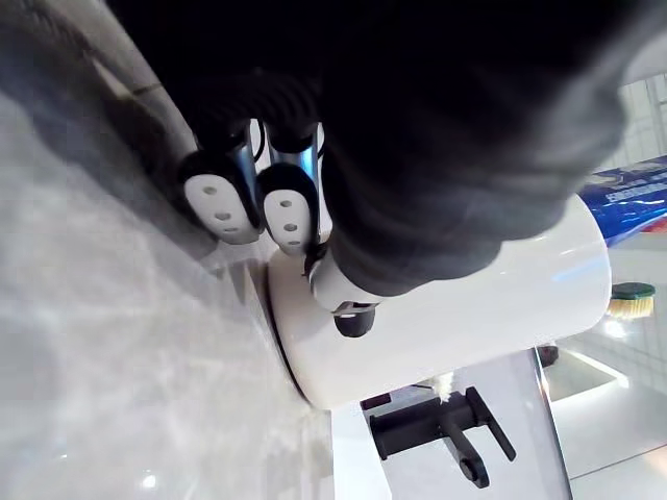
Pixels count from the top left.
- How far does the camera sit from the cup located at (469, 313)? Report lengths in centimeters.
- Approximately 11.9 centimeters.
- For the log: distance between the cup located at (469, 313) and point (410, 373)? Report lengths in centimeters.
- About 3.6 centimeters, straight-line.
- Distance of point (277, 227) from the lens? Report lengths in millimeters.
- The camera is 104 millimeters from point (277, 227).
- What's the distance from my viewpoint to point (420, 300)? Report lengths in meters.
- Estimated at 0.118 meters.
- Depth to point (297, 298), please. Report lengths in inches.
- 5.1 inches from the camera.
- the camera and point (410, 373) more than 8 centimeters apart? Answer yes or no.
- yes
